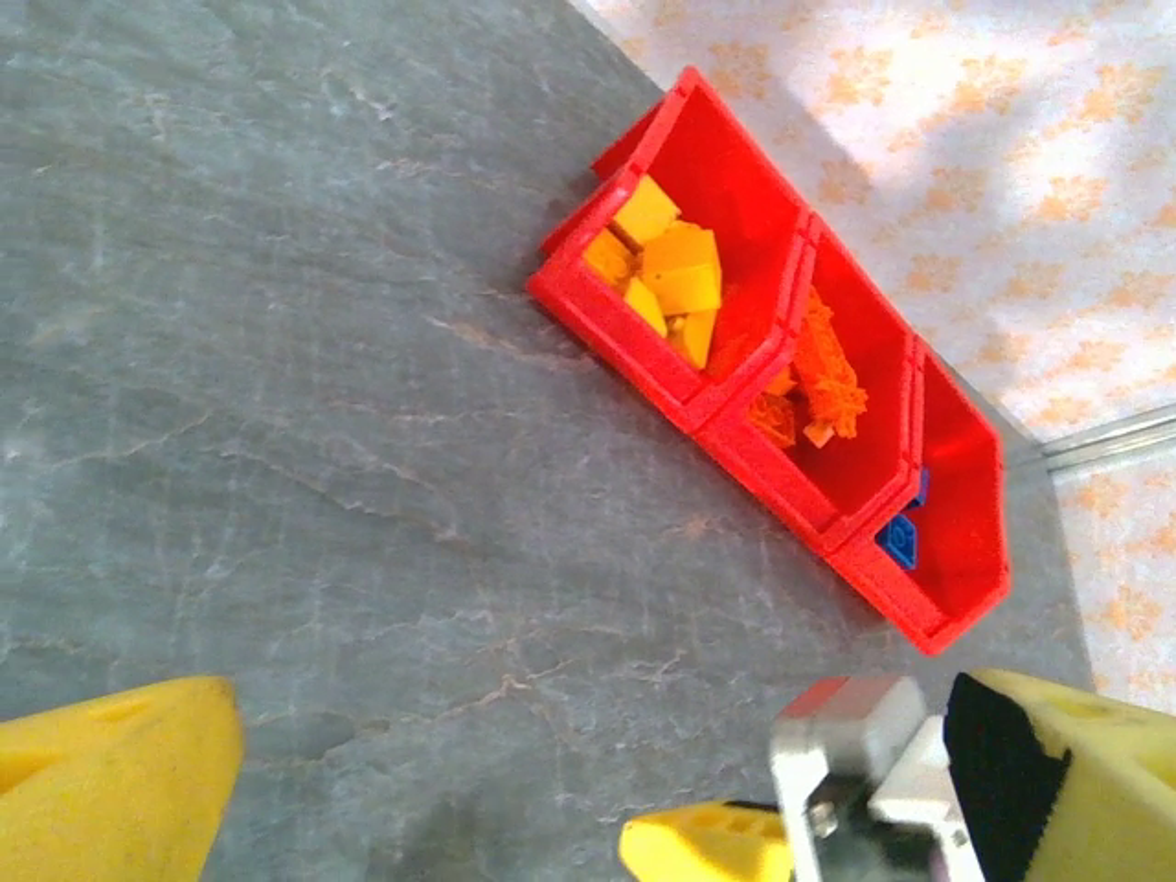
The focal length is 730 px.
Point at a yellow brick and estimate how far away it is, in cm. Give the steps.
Pixel: (638, 294)
Edge pixels: (626, 285), (664, 320)
Apparent size = √((664 − 626)² + (320 − 285)²) = 52 px
Physical size ≈ 2.8 cm
Distance = focal length × physical size ÷ apparent size = 730 × 2.8 ÷ 52 = 39.3 cm
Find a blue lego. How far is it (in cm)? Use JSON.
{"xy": [901, 537], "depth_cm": 46.5}
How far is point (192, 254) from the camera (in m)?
0.28
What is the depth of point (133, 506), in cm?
23.7
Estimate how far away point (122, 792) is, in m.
0.07
